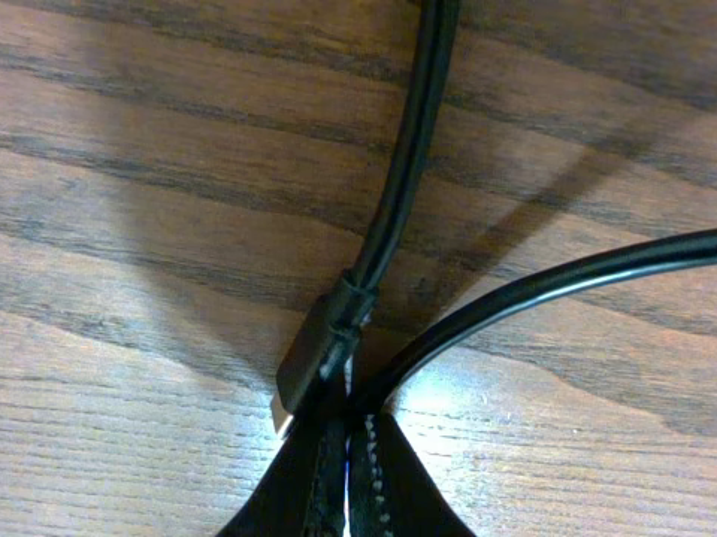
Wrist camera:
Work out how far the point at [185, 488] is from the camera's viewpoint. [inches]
It's about 4.1 in away.

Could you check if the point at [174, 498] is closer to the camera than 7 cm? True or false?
false

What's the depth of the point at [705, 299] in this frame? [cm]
8.3 cm or so.

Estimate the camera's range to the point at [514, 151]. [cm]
Maybe 7.0 cm.

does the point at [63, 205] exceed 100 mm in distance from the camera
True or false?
false

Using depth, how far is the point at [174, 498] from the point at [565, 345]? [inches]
It's about 3.5 in.

